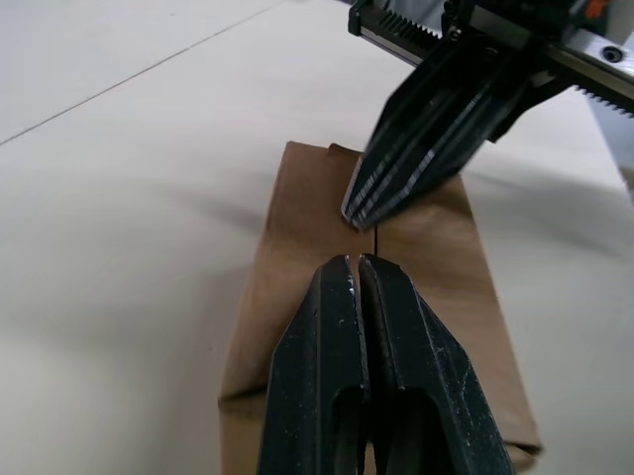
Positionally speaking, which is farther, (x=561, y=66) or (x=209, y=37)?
(x=209, y=37)

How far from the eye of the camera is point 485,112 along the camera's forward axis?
0.115 m

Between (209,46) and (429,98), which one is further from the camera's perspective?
(209,46)

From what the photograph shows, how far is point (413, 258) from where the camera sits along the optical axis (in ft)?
0.359

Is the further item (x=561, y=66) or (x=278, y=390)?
(x=561, y=66)

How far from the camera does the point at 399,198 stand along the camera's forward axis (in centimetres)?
11.1

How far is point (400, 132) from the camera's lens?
0.113 metres

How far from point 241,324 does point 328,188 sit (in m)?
0.053

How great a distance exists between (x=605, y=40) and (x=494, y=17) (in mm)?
32

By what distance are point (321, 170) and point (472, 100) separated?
5.0 centimetres

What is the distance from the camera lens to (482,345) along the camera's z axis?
0.097 meters

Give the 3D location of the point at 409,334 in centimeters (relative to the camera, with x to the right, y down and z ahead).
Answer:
(1.5, 1.6, 6.4)

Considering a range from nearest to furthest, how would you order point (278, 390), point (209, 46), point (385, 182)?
1. point (278, 390)
2. point (385, 182)
3. point (209, 46)

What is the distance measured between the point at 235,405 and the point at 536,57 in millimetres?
125

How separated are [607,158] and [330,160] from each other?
0.281 meters

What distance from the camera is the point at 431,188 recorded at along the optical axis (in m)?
0.117

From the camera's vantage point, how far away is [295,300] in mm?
95

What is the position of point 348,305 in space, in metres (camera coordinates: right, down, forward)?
(0.005, 0.012, 0.069)

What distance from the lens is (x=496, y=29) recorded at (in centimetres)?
11.7

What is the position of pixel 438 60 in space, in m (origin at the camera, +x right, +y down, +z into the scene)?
(0.037, -0.054, 0.118)

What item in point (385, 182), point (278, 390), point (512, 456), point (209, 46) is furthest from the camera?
point (209, 46)

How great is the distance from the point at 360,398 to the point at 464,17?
12.2 cm

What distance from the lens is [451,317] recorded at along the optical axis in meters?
0.102
